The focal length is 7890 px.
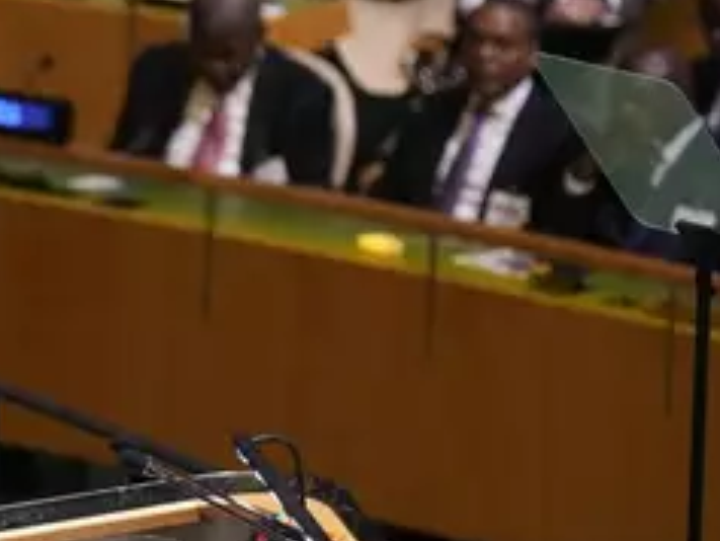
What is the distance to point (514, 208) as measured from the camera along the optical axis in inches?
627

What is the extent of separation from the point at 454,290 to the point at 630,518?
25.1 inches

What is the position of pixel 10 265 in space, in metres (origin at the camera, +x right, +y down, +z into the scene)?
(-0.72, -0.01, 16.15)

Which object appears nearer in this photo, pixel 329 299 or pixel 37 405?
pixel 37 405

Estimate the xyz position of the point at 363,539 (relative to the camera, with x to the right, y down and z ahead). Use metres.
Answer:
(0.00, 0.28, 8.14)

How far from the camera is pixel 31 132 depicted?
15.9 meters

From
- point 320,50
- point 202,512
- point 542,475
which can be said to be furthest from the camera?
point 320,50

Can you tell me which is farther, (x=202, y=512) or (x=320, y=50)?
(x=320, y=50)

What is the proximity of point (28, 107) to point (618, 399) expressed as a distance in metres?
1.88

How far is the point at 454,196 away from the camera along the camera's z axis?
1641 cm

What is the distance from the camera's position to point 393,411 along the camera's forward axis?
15.2 meters

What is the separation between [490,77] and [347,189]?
659mm

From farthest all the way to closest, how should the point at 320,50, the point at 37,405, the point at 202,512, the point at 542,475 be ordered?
the point at 320,50, the point at 542,475, the point at 37,405, the point at 202,512

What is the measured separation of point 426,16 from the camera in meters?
19.7

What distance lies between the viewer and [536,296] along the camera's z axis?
14668 mm

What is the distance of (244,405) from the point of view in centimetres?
1561

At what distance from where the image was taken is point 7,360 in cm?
1623

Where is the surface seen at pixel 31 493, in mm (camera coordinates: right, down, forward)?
(-699, 476, 16805)

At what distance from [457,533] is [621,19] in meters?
4.81

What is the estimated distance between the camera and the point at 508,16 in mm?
16318

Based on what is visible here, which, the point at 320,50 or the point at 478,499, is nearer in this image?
the point at 478,499

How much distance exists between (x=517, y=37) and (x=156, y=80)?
106 centimetres

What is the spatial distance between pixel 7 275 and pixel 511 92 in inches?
44.4
